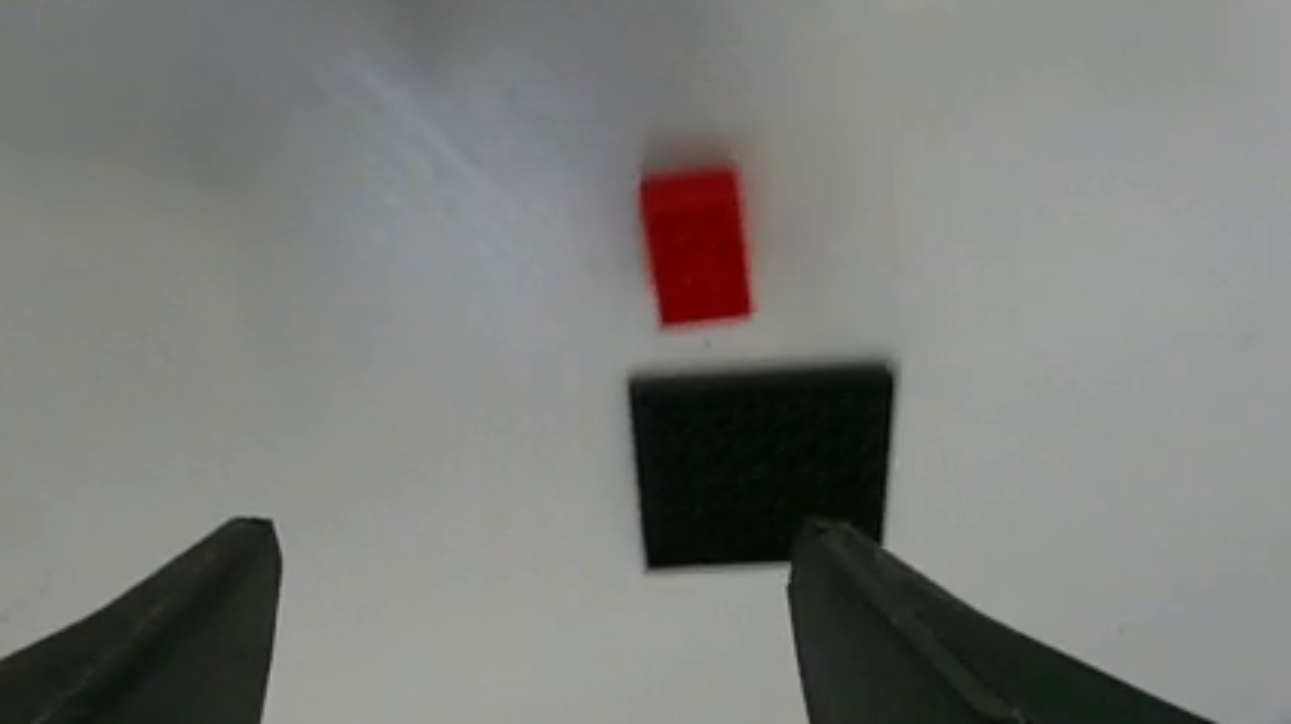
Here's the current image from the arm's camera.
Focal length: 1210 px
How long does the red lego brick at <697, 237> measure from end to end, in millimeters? 25 millimeters.
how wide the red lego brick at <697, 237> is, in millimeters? 16 millimeters.
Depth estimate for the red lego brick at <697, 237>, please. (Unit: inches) 7.6 inches.
